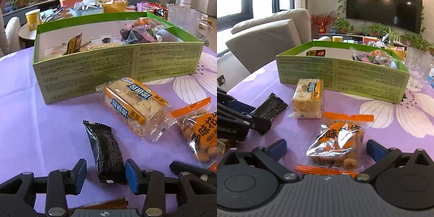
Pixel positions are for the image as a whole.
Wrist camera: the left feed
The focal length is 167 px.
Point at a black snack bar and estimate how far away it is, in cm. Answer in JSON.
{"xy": [106, 151], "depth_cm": 15.1}
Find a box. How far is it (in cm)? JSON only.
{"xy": [118, 69], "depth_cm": 22.4}
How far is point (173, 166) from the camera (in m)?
0.156
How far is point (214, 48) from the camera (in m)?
1.662
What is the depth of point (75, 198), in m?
0.147
